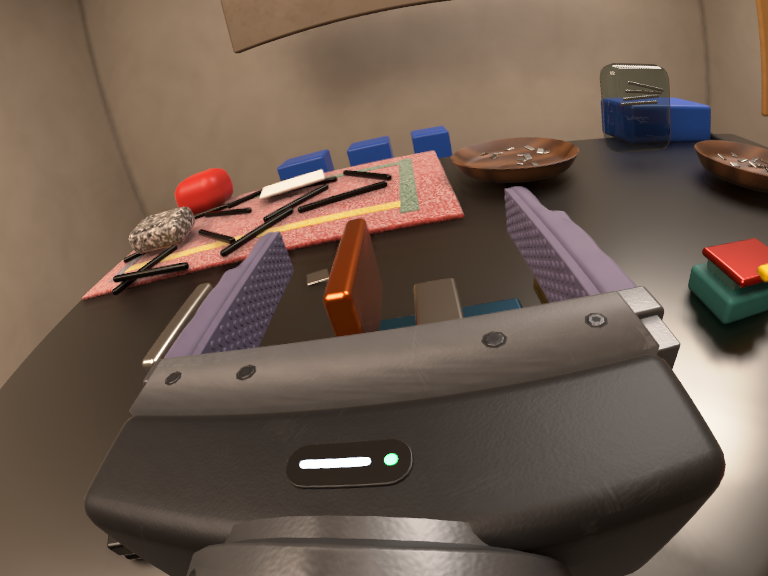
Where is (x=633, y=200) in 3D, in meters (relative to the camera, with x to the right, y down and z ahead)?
(0.339, -0.119, 0.433)

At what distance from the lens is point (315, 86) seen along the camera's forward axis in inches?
76.27

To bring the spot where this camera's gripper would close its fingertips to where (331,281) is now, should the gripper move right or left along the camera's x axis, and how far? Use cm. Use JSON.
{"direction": "left", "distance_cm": 2.9}

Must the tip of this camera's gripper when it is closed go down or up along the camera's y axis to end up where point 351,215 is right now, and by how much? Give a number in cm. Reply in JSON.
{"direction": "up", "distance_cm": 7.9}

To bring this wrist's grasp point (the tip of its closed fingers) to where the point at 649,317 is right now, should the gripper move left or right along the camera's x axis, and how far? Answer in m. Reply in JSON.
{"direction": "right", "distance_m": 0.059}

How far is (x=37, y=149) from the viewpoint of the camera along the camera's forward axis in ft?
4.544

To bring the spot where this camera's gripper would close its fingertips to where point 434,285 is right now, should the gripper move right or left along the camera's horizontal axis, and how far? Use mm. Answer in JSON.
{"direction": "right", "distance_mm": 27}

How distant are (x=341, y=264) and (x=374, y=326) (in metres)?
0.042

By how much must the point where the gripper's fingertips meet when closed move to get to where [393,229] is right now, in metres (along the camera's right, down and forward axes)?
(0.008, -0.048, 0.305)

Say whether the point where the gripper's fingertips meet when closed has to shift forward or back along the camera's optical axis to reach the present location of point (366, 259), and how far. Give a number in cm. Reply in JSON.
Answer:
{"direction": "forward", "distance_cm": 3.7}

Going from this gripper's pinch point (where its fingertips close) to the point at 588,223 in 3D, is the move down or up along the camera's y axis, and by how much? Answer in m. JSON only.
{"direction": "up", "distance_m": 0.048}

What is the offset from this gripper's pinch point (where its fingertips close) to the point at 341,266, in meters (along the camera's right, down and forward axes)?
(-0.026, 0.017, 0.005)

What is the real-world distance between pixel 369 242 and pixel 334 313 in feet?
0.273

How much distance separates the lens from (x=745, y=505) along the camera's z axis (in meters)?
0.111

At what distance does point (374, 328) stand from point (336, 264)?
0.043 metres

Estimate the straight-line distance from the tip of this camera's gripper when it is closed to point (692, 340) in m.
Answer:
0.238

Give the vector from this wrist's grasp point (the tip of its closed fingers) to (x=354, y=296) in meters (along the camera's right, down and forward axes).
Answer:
(-0.018, 0.032, -0.010)

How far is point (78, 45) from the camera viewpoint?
1.579 meters

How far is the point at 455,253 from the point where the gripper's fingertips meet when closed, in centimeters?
23.6

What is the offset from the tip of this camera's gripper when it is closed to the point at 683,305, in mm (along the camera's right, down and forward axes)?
(245, 43, 67)
